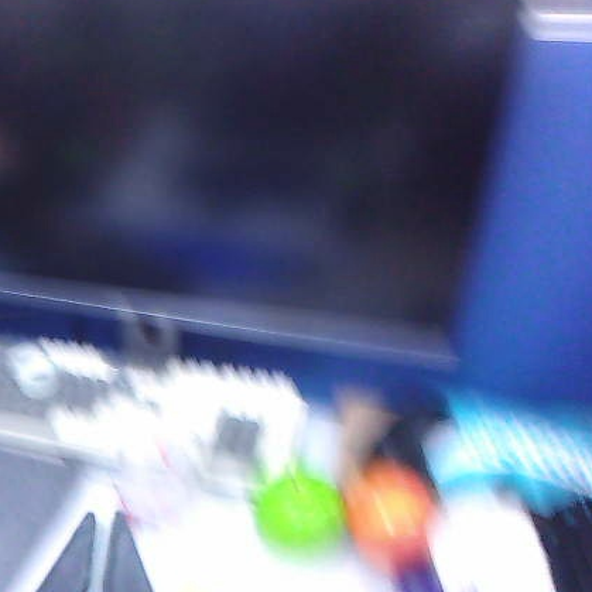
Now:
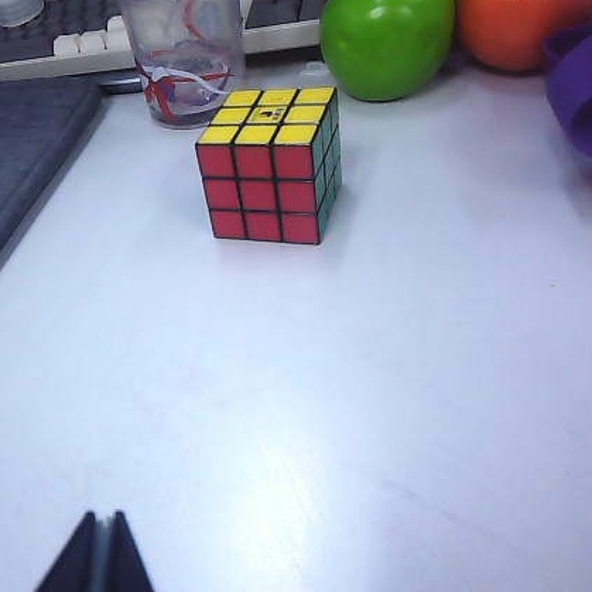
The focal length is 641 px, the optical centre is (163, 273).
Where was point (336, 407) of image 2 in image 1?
out of view
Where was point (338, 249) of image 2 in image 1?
out of view
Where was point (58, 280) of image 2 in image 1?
out of view
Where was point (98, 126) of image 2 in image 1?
[79, 517]
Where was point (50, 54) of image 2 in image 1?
[57, 437]
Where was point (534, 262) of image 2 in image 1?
out of view
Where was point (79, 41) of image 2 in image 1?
[80, 433]
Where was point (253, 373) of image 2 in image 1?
out of view
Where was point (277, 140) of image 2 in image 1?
out of view
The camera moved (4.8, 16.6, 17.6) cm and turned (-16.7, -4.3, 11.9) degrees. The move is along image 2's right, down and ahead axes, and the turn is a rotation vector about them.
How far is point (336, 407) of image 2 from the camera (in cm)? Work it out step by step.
In image 1: out of view, so can't triangulate
Depth ≈ 24.7 cm
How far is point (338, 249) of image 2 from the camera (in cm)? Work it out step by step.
In image 1: out of view, so can't triangulate
Depth ≈ 31.9 cm
